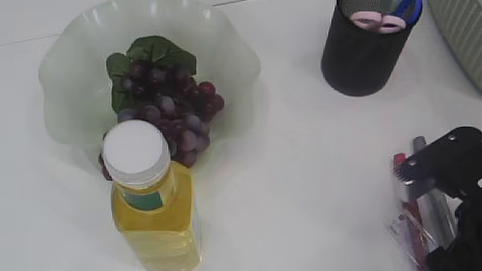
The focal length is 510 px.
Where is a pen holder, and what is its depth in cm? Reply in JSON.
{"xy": [360, 52], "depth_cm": 50.3}
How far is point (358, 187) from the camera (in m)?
0.529
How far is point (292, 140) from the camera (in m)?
0.547
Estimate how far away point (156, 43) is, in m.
0.510
